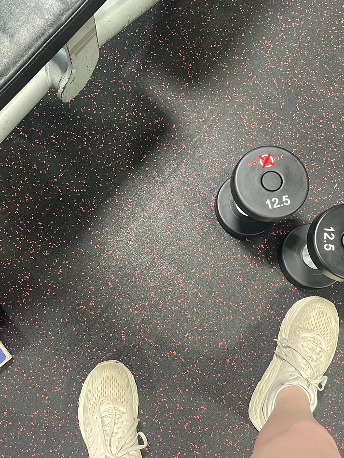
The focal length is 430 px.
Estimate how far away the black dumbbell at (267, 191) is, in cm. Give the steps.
Edges: (216, 218), (302, 163)
True span ≈ 19.0 cm
Span in the image = sqrt((302 - 216)^2 + (218 - 163)^2) = 102 px
Depth = focal length * true span / span in the image = 430 * 19.0 / 102 = 80.1 cm
